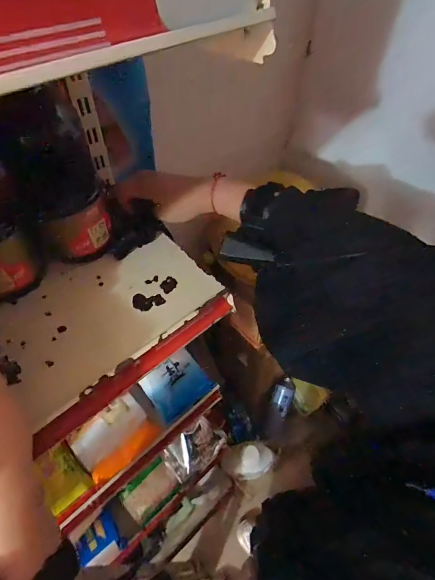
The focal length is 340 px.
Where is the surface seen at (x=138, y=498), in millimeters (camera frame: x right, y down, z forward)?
(-186, 493, 795)

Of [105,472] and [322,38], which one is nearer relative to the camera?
[105,472]

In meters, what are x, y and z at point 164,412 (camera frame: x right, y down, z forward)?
(-0.096, 0.224, 0.615)

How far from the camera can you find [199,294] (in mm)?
389

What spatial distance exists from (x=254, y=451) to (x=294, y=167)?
2.934 feet

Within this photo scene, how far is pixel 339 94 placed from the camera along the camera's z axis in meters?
0.709

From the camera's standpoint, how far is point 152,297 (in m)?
0.394

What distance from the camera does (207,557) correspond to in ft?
3.955

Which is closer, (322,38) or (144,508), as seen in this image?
(322,38)

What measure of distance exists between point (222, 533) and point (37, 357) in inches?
48.89

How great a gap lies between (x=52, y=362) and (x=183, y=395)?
0.325 metres

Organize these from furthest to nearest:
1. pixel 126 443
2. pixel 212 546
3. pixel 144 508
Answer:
pixel 212 546 > pixel 144 508 > pixel 126 443

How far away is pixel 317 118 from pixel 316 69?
97mm

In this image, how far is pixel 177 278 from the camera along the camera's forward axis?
41.3 centimetres

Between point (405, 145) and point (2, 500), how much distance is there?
0.916 m

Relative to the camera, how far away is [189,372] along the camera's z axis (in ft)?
2.069

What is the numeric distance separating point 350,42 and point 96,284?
2.142ft

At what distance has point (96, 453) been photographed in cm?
55.8

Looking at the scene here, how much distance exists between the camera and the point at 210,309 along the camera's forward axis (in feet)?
1.273

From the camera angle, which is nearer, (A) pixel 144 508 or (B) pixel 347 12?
(B) pixel 347 12

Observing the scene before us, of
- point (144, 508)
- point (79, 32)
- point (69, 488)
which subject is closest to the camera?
point (79, 32)

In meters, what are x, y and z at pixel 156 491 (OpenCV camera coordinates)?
(-0.148, 0.486, 0.808)

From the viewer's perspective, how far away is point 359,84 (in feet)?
2.157
